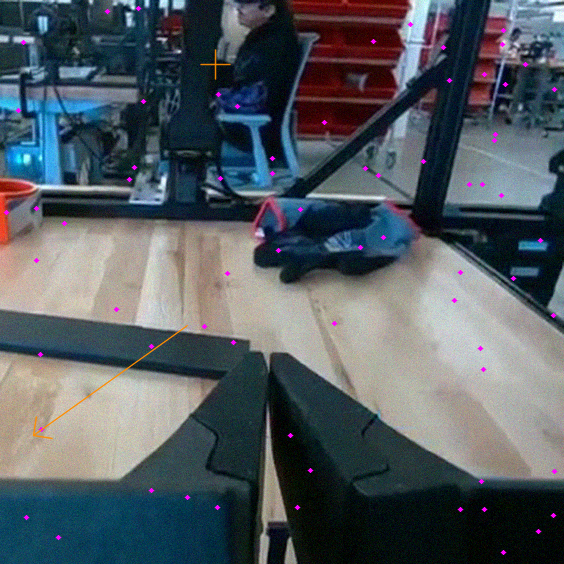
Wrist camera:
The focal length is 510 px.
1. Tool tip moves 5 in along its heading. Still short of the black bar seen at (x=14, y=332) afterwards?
Yes.
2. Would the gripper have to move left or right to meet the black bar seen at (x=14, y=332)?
Left.
